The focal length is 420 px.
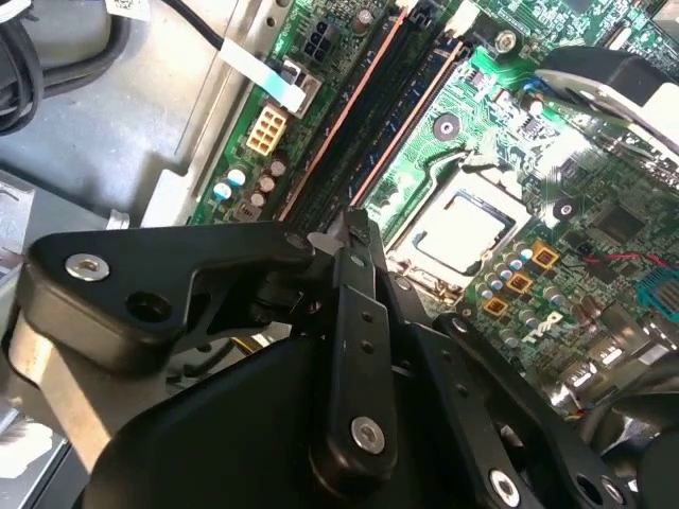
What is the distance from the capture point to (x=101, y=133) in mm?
203

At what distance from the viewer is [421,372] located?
88 mm

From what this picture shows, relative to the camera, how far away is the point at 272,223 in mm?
119

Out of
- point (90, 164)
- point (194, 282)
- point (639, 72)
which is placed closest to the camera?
point (194, 282)

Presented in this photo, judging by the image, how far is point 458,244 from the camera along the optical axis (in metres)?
0.21

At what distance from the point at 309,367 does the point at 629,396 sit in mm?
189

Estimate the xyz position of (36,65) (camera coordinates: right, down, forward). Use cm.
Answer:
(-12.1, -7.6, 16.7)

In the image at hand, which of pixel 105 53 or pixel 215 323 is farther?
pixel 105 53

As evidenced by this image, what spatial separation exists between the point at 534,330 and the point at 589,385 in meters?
0.05

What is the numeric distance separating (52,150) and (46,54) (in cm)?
4.6

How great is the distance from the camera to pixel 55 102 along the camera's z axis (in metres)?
0.20

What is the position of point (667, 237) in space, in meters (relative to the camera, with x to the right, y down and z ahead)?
(0.169, -0.009, 0.213)

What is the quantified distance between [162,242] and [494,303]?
18.9cm

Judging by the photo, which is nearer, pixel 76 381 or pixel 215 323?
pixel 76 381

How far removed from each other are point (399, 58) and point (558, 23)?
64 millimetres

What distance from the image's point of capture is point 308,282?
0.11m

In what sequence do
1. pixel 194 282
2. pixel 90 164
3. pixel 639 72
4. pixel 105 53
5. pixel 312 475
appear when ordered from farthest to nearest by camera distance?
pixel 90 164 > pixel 105 53 > pixel 639 72 > pixel 194 282 > pixel 312 475

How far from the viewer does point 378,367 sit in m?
0.08

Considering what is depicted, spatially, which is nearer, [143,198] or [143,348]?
[143,348]

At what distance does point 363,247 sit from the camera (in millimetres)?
141

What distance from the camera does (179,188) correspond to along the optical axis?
207 millimetres

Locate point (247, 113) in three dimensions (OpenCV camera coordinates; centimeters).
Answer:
(-3.9, -6.1, 18.2)

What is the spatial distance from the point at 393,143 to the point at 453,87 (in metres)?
0.04
